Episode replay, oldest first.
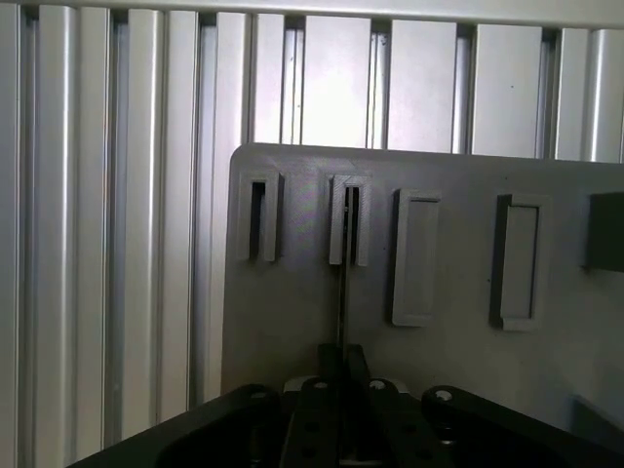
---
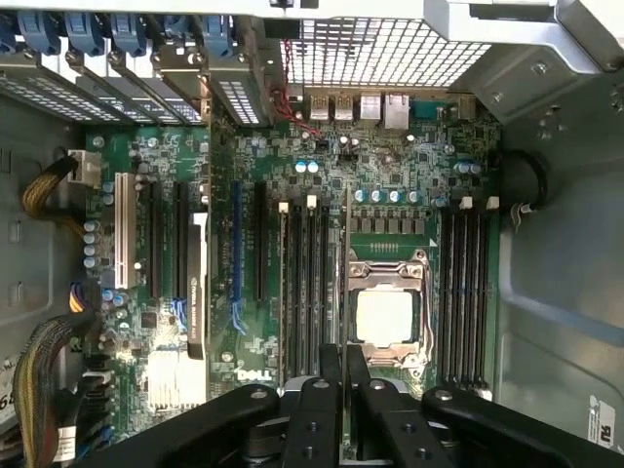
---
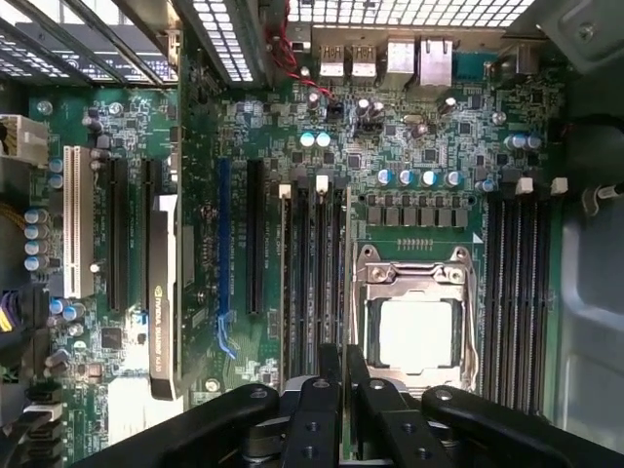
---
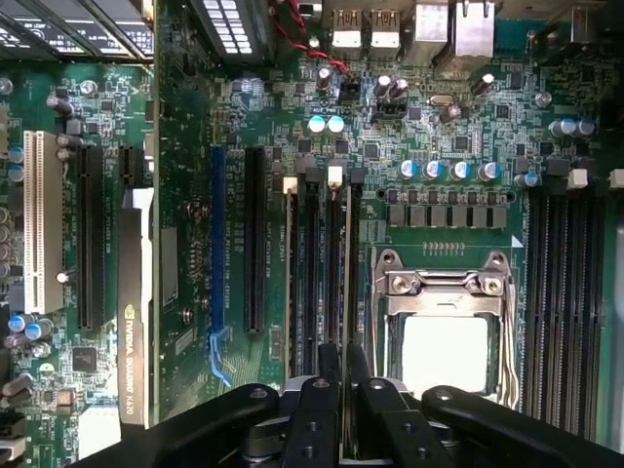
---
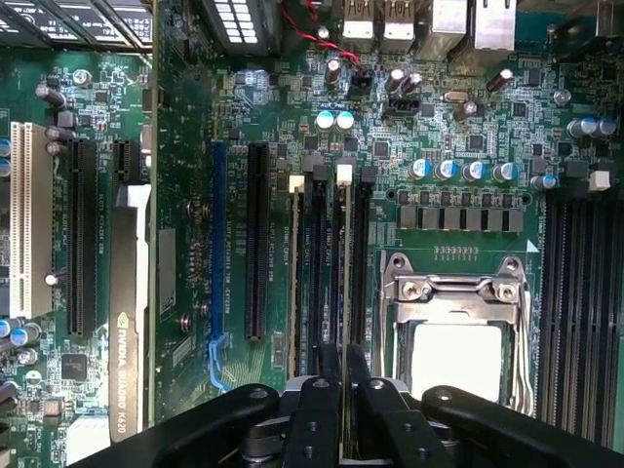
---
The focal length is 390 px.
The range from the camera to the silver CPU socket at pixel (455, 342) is 18 cm.
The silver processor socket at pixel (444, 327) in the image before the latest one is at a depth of 19 cm.
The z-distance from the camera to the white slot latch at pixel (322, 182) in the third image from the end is 21 cm.
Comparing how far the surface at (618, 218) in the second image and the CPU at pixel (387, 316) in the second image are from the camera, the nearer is the surface at (618, 218) in the second image.
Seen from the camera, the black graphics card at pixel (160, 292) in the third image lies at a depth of 16 cm.
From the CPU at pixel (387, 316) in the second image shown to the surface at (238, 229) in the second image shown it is 13 cm.
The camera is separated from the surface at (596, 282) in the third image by 21 cm.
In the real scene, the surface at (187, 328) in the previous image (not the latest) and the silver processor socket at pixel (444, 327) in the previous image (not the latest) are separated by 12 cm, point to point.
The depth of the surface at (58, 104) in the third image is 23 cm.
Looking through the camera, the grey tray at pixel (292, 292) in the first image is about 17 cm away.
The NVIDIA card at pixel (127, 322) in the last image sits 11 cm from the camera.
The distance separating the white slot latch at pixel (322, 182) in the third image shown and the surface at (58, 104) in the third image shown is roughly 16 cm.
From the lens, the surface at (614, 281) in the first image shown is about 17 cm away.
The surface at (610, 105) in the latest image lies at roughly 19 cm from the camera.
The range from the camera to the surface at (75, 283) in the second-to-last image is 19 cm.
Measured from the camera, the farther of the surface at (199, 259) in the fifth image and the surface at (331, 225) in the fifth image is the surface at (331, 225) in the fifth image.
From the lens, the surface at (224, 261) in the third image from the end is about 23 cm away.
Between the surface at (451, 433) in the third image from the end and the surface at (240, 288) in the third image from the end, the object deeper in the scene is the surface at (240, 288) in the third image from the end.
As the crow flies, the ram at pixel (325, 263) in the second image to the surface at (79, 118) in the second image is 21 cm.
